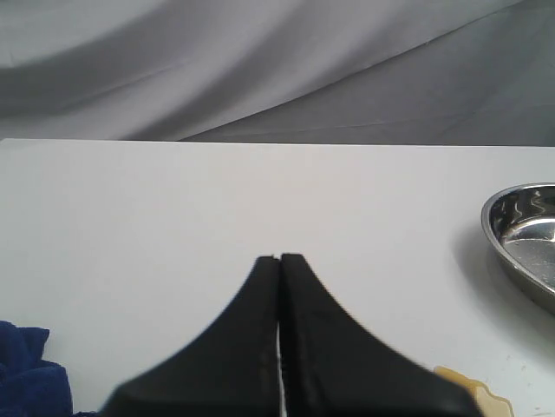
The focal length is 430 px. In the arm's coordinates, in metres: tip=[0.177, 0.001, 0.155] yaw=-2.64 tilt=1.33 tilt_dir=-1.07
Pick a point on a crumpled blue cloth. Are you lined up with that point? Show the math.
Crumpled blue cloth: at (27, 368)
Spot straight below the gripper: below the picture
Gap right in the picture: about -0.174 m
Gap up in the picture: about 0.097 m
Picture right, in the arm's axes = (cos(yaw), sin(yaw)) = (cos(-2.64), sin(-2.64)) = (-0.877, -0.481)
Picture up, in the arm's axes = (-sin(yaw), cos(yaw)) = (0.481, -0.877)
Move = gap right * picture right + gap up * picture up = -0.174 * (-0.877, -0.481) + 0.097 * (0.481, -0.877) = (0.199, -0.001) m
Goal = tip + move = (0.177, 0.001) + (0.199, -0.001) = (0.376, 0.000) m
Length of the move = sqrt(0.199^2 + (-0.001)^2) = 0.199 m
Lined up (within 0.02 m)? 0.199 >= 0.02, so no
